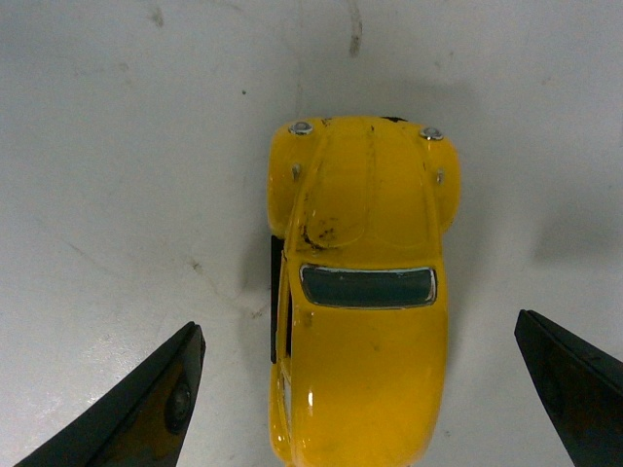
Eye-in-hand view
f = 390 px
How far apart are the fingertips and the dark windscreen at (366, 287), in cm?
2 cm

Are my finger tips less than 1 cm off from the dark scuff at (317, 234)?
no

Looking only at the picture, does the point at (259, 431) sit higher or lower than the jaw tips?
lower

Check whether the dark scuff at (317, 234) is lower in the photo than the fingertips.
no

